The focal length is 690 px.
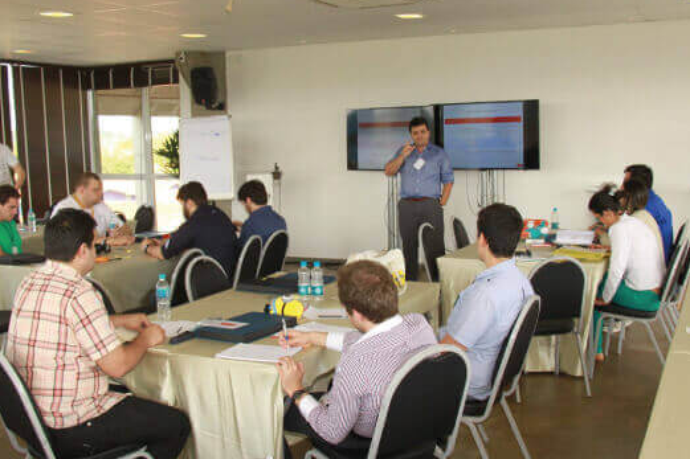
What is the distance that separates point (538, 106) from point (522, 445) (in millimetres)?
5056

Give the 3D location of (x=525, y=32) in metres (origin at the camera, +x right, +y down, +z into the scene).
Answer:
(1.96, -2.15, 7.55)

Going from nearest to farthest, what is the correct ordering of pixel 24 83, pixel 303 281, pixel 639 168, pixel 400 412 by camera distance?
pixel 400 412 < pixel 303 281 < pixel 639 168 < pixel 24 83

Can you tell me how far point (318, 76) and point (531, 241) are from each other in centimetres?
451

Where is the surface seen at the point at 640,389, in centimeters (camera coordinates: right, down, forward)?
(182, 99, 418)

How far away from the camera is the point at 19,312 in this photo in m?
2.29

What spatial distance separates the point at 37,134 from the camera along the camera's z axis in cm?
1027

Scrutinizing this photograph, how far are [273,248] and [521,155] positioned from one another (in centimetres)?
371

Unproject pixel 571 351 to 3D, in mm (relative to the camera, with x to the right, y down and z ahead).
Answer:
(1473, 793, 4436)

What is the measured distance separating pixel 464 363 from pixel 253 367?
0.73 m

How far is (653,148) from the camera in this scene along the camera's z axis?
7091 mm

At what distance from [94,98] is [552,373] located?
8764 millimetres

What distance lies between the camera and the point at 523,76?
7.61 m

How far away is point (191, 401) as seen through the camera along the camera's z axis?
2.53m

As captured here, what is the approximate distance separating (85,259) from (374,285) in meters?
1.05

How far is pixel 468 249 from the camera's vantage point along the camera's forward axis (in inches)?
200

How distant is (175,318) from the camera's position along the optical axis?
10.1ft

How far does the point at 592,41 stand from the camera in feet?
23.8

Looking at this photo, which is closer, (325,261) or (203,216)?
(203,216)

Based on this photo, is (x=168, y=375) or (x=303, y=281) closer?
(x=168, y=375)

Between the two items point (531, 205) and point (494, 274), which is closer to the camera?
point (494, 274)

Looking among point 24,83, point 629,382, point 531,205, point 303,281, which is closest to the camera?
point 303,281

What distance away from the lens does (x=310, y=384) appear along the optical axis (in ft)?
8.93
